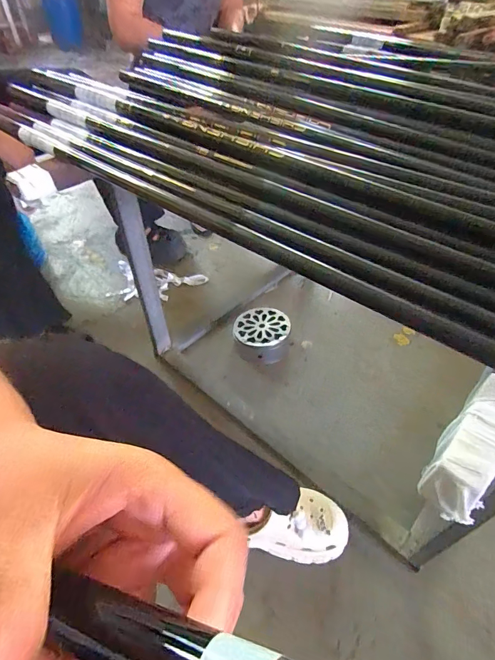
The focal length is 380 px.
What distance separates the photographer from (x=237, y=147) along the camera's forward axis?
0.396 meters

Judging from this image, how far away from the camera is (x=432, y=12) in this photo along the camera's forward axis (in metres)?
1.420

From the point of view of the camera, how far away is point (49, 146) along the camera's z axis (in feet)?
1.578

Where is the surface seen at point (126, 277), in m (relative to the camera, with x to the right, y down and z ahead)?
(-0.353, -0.151, 1.100)

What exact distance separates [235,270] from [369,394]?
0.543 metres

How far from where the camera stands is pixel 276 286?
1.076m

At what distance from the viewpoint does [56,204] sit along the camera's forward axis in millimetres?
1374

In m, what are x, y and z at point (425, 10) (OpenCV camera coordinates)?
(0.656, -1.175, 1.431)

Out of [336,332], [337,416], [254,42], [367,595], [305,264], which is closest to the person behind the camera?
[305,264]

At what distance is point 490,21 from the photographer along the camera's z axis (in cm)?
117.8

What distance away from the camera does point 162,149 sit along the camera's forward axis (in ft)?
1.401

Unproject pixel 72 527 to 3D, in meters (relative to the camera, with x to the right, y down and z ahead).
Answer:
(-0.059, 0.067, 0.125)

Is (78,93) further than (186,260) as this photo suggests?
No

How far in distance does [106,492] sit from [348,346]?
2.801ft

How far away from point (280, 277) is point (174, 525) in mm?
984

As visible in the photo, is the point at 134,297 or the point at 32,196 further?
the point at 134,297

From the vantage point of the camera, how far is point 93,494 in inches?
5.15

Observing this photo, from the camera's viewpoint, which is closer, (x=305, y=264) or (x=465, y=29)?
(x=305, y=264)

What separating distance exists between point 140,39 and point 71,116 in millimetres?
683

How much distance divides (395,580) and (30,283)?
1017 mm

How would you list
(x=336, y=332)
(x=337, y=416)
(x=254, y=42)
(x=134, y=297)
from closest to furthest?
(x=254, y=42), (x=337, y=416), (x=336, y=332), (x=134, y=297)

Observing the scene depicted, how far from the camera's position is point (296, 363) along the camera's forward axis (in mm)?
913

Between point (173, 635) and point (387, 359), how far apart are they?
87.8cm
